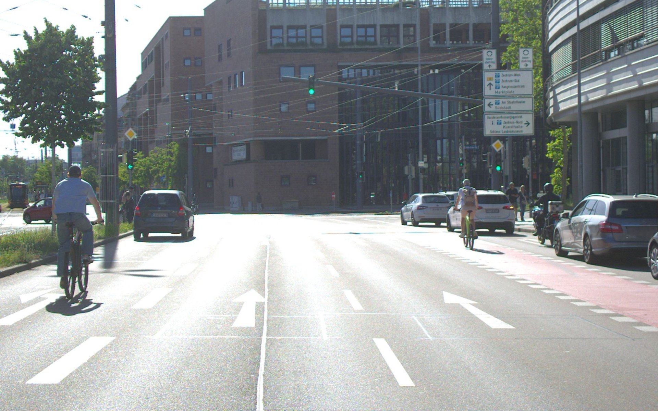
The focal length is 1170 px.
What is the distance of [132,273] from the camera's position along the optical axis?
20.9 m

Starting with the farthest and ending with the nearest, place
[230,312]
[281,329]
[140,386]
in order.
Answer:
[230,312] > [281,329] > [140,386]

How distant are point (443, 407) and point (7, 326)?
6.37 metres

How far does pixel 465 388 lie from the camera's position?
9.21m

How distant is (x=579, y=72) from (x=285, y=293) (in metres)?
31.2

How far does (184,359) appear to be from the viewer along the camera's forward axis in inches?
415

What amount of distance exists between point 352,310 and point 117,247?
50.7ft

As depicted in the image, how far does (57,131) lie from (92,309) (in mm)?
17973

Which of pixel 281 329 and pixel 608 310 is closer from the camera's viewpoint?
pixel 281 329

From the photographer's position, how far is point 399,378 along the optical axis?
31.6ft

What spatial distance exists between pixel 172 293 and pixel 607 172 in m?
30.9

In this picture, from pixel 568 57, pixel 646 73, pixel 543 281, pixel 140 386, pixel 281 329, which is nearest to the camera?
pixel 140 386

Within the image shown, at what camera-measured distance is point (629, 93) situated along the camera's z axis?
3920cm

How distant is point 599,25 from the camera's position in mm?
42428

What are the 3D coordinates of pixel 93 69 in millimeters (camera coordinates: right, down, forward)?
(-6406, -3584, 32179)

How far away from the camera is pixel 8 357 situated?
35.1 feet

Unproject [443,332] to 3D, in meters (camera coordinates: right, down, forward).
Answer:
(1.29, 1.44, 12.99)

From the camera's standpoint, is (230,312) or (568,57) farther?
(568,57)

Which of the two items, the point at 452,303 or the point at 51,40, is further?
the point at 51,40

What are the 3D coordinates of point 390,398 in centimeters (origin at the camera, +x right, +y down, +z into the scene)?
(48, 147, 883)

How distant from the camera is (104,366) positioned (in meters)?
10.1

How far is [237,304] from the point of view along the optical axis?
1575cm

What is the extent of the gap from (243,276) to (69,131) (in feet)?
41.9
